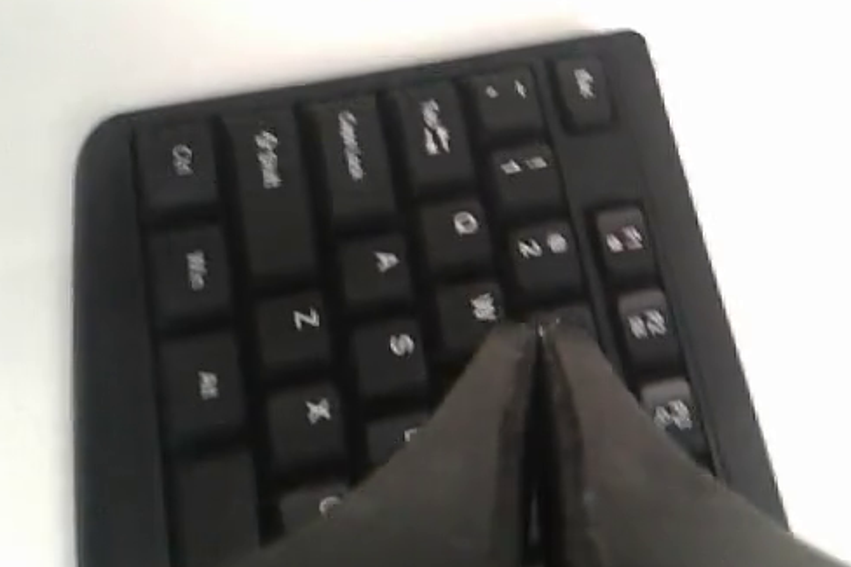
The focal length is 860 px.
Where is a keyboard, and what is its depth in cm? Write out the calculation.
Position in the image: (302, 255)
Endpoints: (76, 387), (710, 269)
Apparent span = √((710 - 76)² + (387 - 269)²) = 645 px
True span ≈ 14.0 cm
Distance from the camera = focal length · true span / apparent span = 860 · 14.0 / 645 = 18.7 cm
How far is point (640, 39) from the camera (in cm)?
21.5
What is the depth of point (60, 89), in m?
0.216
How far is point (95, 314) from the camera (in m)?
0.187
